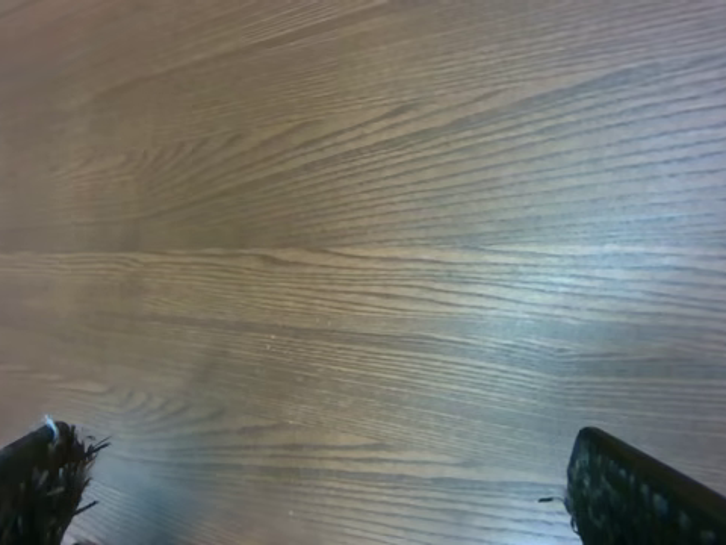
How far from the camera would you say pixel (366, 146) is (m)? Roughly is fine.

0.43 m

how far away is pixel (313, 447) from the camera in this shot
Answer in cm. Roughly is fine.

44 cm

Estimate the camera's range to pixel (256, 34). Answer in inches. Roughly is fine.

19 in

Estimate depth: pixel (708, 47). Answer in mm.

321 mm

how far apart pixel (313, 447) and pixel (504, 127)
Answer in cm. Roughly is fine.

31 cm

